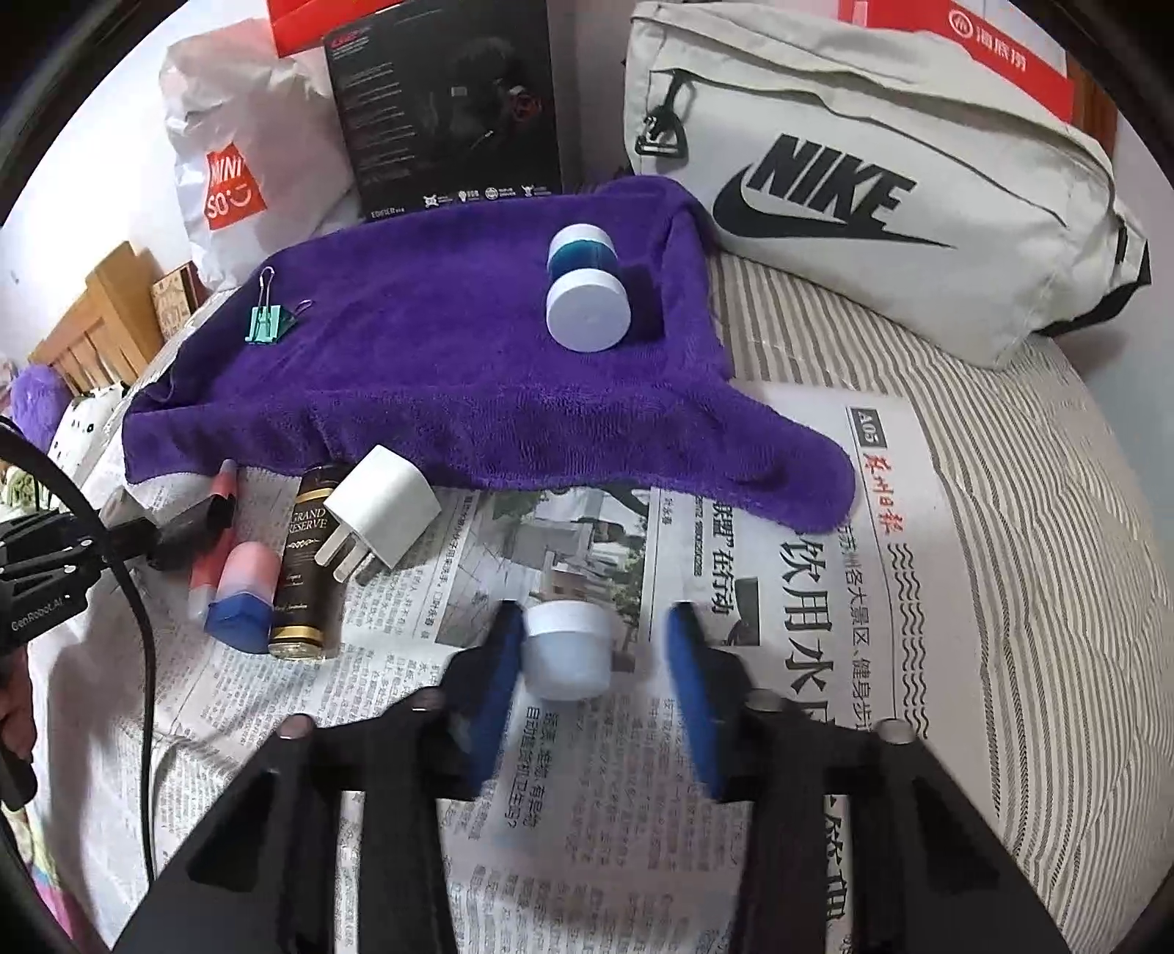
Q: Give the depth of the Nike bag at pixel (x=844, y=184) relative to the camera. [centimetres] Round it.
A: about 17 centimetres
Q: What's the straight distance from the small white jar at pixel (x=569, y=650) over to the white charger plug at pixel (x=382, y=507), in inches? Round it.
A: about 3 inches
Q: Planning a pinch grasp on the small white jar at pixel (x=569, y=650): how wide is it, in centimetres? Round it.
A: about 2 centimetres
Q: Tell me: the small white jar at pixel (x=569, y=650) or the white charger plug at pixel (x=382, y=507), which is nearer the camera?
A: the small white jar
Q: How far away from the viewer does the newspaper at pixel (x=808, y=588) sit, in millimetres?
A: about 128 millimetres
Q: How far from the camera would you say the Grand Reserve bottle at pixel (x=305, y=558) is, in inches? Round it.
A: about 5 inches
